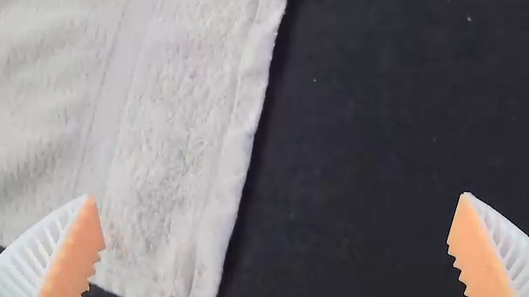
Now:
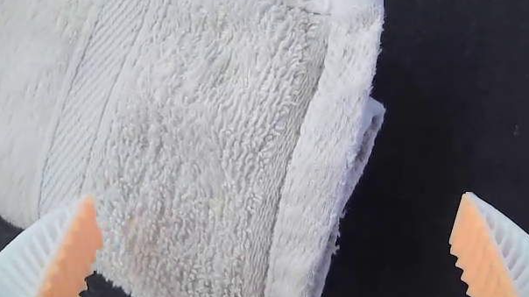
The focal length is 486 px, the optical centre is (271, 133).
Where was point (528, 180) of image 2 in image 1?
[352, 206]
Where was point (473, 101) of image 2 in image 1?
[302, 159]
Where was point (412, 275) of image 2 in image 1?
[277, 281]
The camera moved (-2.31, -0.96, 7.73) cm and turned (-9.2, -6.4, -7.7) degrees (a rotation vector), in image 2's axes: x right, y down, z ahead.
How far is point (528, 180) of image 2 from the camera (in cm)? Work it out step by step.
Match in image 1: (352, 206)
Lens distortion: too large to triangulate
Depth: about 12.9 cm
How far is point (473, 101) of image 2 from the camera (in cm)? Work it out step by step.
Match in image 1: (302, 159)
Lens distortion: too large to triangulate
Depth: about 13.6 cm
